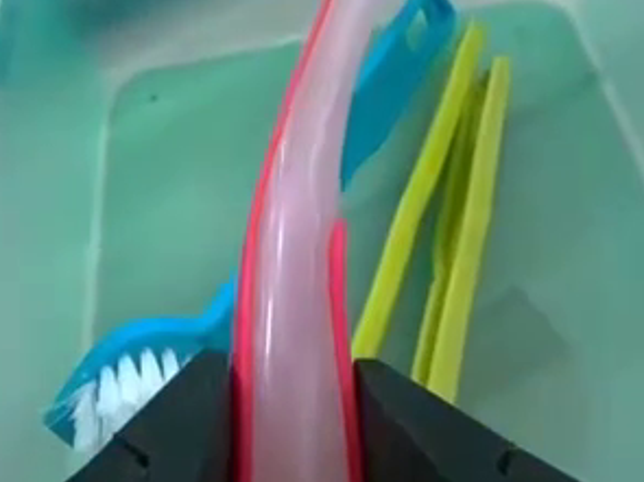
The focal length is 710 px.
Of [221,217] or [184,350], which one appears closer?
[184,350]

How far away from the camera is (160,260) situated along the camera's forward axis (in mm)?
219

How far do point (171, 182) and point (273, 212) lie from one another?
0.135 metres

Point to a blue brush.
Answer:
[164,356]

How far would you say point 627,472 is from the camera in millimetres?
174

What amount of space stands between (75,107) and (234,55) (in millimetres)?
64

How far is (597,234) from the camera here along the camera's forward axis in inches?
8.34

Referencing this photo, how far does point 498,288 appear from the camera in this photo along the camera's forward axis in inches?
8.05

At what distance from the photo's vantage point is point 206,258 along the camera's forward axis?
0.218 m

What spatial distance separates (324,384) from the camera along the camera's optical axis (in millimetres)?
96

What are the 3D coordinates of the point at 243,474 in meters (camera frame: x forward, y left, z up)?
(0.089, 0.010, -0.030)

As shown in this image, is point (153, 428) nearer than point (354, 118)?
Yes

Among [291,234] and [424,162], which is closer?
[291,234]

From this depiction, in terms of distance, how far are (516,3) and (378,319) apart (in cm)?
14.5

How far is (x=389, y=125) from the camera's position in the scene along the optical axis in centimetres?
23.3

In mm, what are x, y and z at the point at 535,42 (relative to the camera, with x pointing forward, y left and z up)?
(258, -73, 69)

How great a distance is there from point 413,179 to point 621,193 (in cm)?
6.0

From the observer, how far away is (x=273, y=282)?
103 mm
